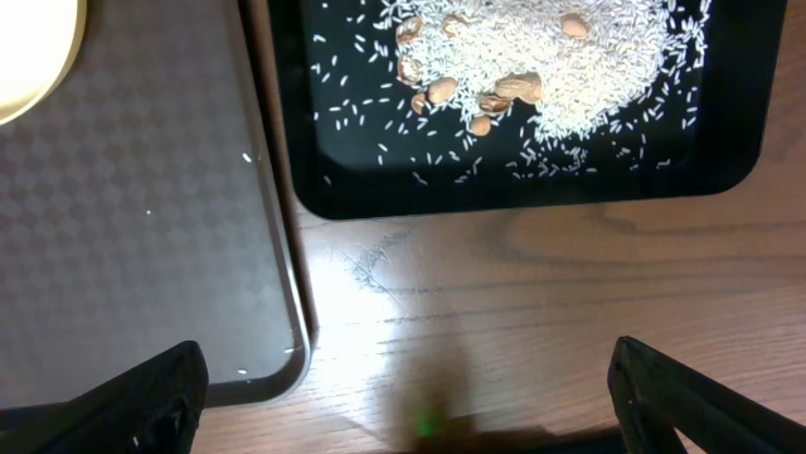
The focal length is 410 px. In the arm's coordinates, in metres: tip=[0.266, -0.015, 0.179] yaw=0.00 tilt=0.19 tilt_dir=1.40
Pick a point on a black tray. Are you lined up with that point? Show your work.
Black tray: at (368, 189)
Going straight down, the gripper lands at: (392, 221)
Offset right in the image ≈ -0.016 m
Offset up in the image ≈ 0.014 m
Image right, in the arm's axes = (cos(yaw), sin(yaw)) = (cos(0.00), sin(0.00)) = (1.000, 0.000)
Image up, in the arm's axes = (-sin(yaw), cos(yaw)) = (0.000, 1.000)
Move = offset right * image right + offset up * image up = -0.016 * (1.000, 0.000) + 0.014 * (0.000, 1.000) = (-0.016, 0.014) m
Goal = tip + move = (0.266, -0.015) + (-0.016, 0.014) = (0.250, -0.001) m
Length of the move = sqrt((-0.016)^2 + 0.014^2) = 0.021 m
Lined up (within 0.02 m)? 0.021 >= 0.02, so no
